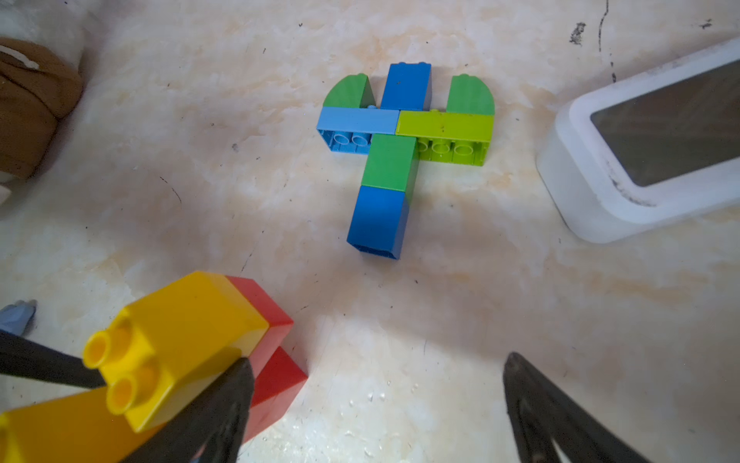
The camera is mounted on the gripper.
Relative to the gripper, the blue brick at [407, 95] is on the right.
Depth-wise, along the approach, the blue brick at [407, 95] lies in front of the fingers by 15 cm.
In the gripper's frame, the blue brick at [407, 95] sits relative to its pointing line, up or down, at 8 cm up.
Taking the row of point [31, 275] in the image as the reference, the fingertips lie below it.
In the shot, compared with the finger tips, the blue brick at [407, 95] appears higher.
